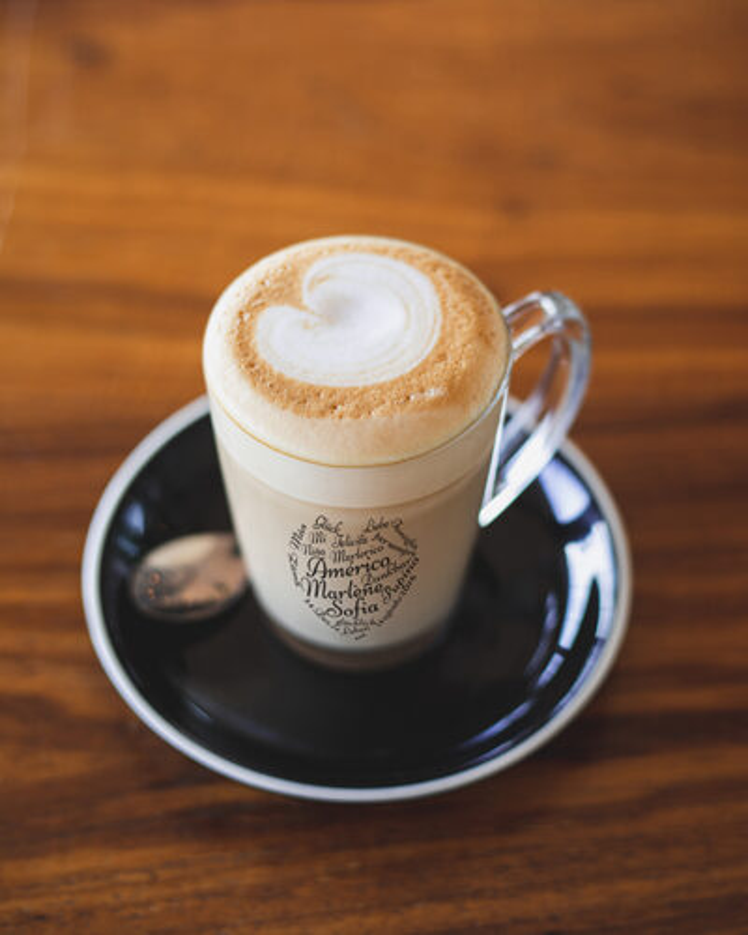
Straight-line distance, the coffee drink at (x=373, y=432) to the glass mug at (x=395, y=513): 2.6 cm.
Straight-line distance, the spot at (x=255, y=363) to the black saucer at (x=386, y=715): 11.0 cm.
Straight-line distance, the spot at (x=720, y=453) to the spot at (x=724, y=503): 2.0 cm.
